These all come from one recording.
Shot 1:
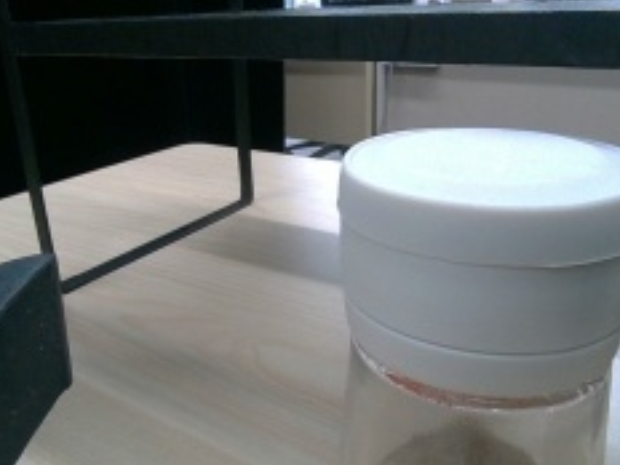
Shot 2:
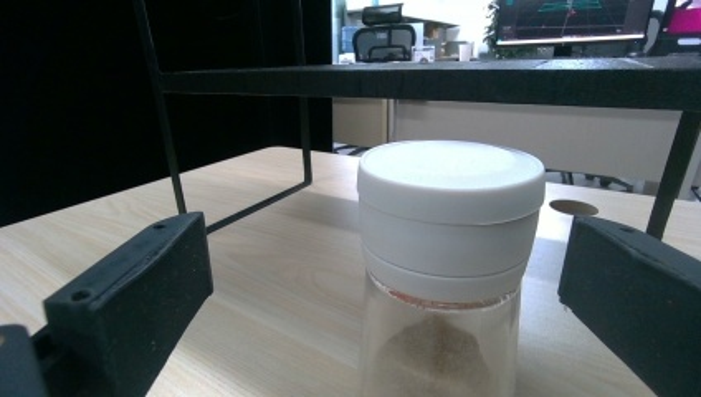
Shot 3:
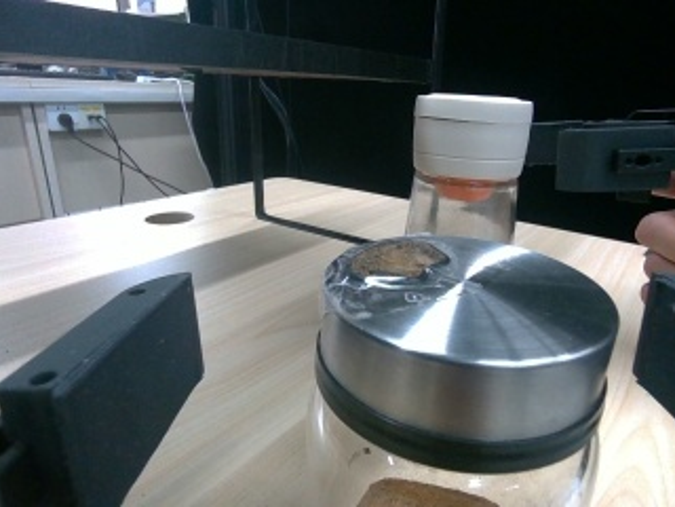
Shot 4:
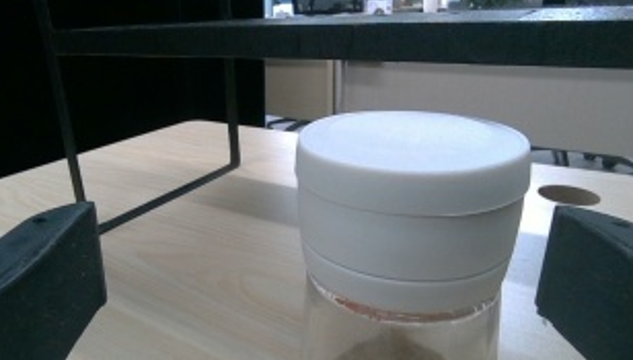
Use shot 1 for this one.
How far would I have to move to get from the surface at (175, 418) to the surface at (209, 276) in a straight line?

Straight line: 14.3 centimetres.

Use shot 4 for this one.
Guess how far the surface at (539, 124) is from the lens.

It's 159.3 centimetres away.

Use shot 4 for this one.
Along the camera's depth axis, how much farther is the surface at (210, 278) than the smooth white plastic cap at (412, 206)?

Around 20.7 centimetres, I think.

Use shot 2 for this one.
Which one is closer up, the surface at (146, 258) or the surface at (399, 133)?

the surface at (146, 258)

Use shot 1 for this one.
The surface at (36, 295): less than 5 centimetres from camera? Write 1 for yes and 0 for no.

0

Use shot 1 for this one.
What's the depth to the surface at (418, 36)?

Its depth is about 20.8 centimetres.

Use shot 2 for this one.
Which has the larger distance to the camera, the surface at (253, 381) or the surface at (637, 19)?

Farther: the surface at (637, 19)

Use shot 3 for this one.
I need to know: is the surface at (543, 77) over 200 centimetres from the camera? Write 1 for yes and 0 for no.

0

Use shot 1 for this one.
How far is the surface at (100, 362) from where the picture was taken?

30.0 centimetres from the camera.

